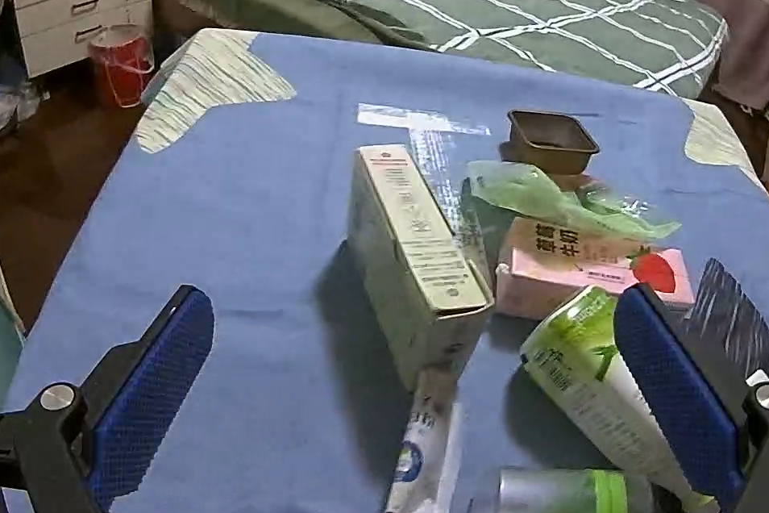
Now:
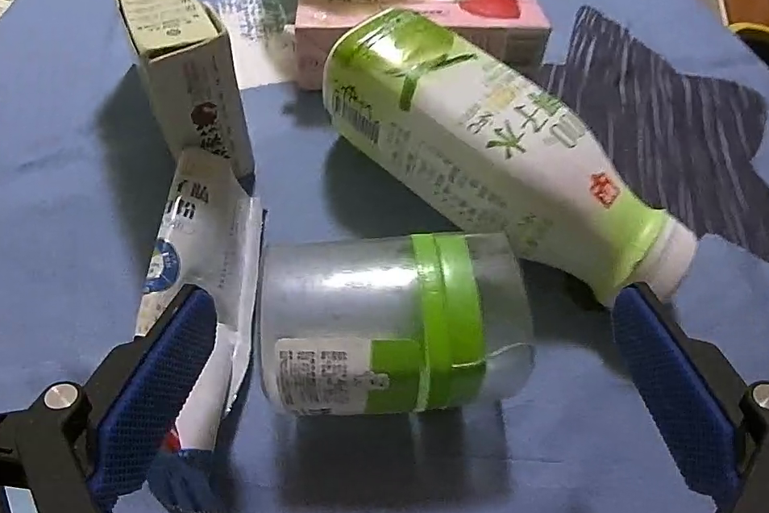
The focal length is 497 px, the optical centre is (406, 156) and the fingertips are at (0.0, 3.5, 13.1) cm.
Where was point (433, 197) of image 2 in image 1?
[593, 433]
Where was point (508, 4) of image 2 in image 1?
[667, 276]
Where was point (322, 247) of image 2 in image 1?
[535, 472]
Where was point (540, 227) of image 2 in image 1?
[663, 467]
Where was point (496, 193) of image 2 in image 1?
[645, 443]
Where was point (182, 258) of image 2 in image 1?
[424, 457]
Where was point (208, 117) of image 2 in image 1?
[453, 350]
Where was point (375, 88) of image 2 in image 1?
[580, 360]
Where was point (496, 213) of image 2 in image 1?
[638, 453]
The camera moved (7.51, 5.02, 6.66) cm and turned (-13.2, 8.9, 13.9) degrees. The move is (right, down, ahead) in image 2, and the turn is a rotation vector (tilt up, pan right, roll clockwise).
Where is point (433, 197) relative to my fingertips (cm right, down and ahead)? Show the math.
Match in image 1: (593, 433)
Lens distortion: too large to triangulate
Estimated depth ≈ 18.7 cm
Right of the camera = (x - centre x) × depth / focal length = (433 - 406) × 18.7 / 497 = 1.0 cm
Down from the camera = (y - centre y) × depth / focal length = (197 - 156) × 18.7 / 497 = 1.5 cm
Offset = (right, down, depth) - fingertips = (1.0, 1.5, 18.7) - (0.0, 3.5, 13.1) = (1.0, -2.0, 5.6) cm
Would the fingertips close on that exact spot? no
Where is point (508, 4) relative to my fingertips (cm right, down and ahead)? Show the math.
Match in image 1: (667, 276)
Lens distortion: too large to triangulate
Estimated depth ≈ 24.2 cm
Right of the camera ≈ 5.2 cm
Down from the camera ≈ -7.8 cm
Offset = (right, down, depth) - fingertips = (5.2, -7.8, 24.2) - (0.0, 3.5, 13.1) = (5.2, -11.3, 11.1) cm
Would the fingertips close on that exact spot? no
